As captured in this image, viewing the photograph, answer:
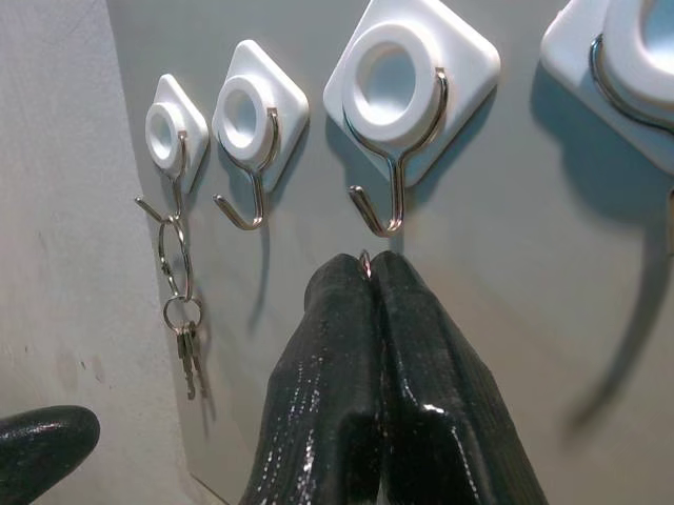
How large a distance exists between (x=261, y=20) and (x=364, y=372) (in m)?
0.128

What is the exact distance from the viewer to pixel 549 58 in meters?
0.087

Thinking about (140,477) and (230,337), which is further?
(140,477)

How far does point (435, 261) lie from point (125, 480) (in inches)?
15.39

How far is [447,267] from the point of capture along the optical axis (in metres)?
0.115

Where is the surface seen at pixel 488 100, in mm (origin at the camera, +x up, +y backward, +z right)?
(34, -99, 35)

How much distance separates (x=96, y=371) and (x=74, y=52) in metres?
0.262

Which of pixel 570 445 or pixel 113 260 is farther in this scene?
pixel 113 260

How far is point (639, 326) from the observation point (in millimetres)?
87

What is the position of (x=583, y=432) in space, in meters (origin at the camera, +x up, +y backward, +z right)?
(-0.043, -0.098, 0.057)

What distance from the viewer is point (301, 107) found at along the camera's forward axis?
0.136m

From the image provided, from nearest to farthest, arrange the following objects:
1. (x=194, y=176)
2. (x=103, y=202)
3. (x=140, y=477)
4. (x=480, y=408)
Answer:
1. (x=480, y=408)
2. (x=194, y=176)
3. (x=103, y=202)
4. (x=140, y=477)

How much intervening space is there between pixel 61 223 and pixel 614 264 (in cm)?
40.1

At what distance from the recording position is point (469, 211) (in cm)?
10.7

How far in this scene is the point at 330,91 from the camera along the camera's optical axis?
0.126 meters

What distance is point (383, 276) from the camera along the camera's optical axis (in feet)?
0.307

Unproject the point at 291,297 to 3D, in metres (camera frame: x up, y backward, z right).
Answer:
(-0.019, -0.163, -0.017)

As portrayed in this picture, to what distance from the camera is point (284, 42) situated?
13.8 centimetres

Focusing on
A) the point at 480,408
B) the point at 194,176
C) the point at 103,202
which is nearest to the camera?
the point at 480,408

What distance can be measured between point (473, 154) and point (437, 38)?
0.028 m

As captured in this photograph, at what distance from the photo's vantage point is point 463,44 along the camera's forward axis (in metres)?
0.096

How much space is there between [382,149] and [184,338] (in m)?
0.159
